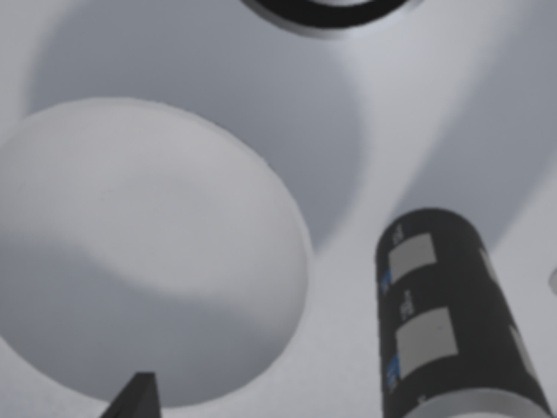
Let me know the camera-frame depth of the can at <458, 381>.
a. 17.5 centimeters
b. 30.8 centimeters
a. 17.5 centimeters
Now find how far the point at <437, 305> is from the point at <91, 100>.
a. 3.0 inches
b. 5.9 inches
b. 5.9 inches
